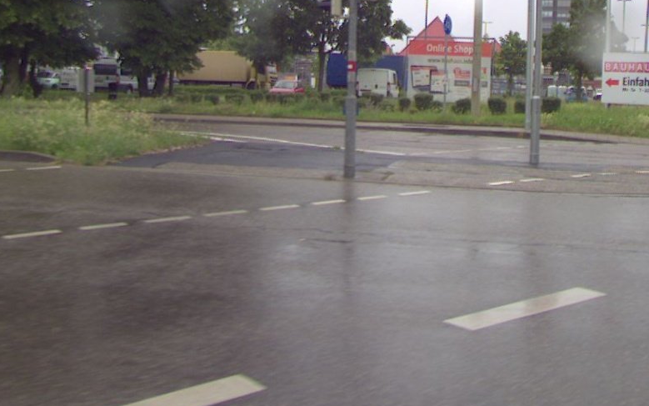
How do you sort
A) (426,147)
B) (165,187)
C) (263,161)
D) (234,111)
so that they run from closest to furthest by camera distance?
(165,187) → (263,161) → (426,147) → (234,111)

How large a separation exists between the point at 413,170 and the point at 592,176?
2.72 m

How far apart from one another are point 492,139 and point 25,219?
13.8m

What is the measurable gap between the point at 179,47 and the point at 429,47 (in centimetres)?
1273

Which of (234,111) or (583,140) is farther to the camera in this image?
(234,111)

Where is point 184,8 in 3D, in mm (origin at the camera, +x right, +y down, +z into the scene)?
(-7016, -9361, 40704)

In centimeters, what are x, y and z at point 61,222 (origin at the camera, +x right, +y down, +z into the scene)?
(-261, 17, 834)

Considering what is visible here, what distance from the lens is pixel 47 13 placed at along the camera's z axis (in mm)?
35185

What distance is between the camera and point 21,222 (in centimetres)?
831

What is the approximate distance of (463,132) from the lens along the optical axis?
911 inches

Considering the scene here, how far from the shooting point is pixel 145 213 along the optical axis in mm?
8906

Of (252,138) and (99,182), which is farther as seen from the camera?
(252,138)

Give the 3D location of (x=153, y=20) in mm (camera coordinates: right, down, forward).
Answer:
(-8223, -8430, 39176)

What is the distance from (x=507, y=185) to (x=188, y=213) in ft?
15.4

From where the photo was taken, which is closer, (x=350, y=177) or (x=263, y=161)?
(x=350, y=177)

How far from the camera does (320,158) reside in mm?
14126

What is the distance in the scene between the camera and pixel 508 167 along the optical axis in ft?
44.3

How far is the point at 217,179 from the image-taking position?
37.0 feet

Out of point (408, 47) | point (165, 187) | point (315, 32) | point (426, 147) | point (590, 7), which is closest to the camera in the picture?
point (165, 187)

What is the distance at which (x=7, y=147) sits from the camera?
45.6ft

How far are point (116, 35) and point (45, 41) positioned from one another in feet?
11.4

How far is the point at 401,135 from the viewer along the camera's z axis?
2080 cm

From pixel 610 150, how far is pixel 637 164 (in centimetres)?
309
